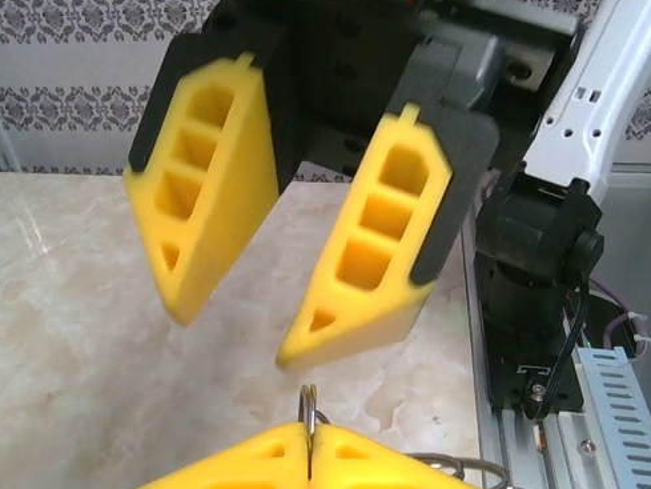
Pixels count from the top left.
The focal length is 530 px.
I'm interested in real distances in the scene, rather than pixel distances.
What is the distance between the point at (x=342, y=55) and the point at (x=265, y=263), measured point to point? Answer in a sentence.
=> Measured in 3D, the distance from the point at (x=342, y=55) to the point at (x=265, y=263) is 44.8 cm.
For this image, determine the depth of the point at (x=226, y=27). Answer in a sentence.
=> The point at (x=226, y=27) sits 13.7 cm from the camera.
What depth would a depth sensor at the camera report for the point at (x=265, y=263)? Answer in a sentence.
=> The distance between the lens and the point at (x=265, y=263) is 57.6 cm.
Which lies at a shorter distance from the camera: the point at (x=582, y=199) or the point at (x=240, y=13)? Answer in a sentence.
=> The point at (x=582, y=199) and the point at (x=240, y=13) differ in depth, and the closer of them is the point at (x=240, y=13).
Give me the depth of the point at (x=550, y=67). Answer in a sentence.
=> The camera is separated from the point at (x=550, y=67) by 13.2 cm.
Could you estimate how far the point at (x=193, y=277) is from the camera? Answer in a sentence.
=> The z-distance from the camera to the point at (x=193, y=277) is 12.7 cm.
